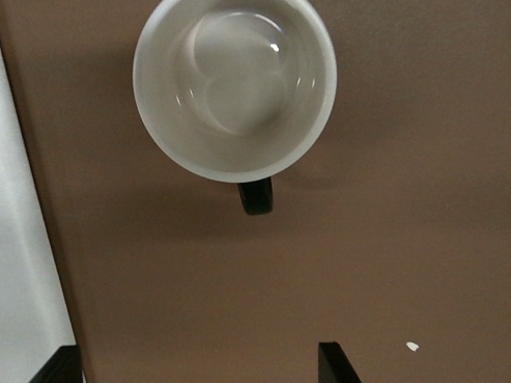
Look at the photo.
**Question:** Tell me whether the hand should shift up or down, as the wrist camera sees it, to point at the cup near [235, 76]. Format: JSON
**Answer:** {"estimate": "up"}

**Question:** How far ahead, along the approach direction, is the cup near [235, 76] from the gripper fingers, in cm? Format: JSON
**Answer:** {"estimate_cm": 11.9}

**Question:** Please report the left/right offset of the cup near [235, 76] from the gripper. I need it in cm. Format: JSON Positive means right.
**Answer:** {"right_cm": 1.7}

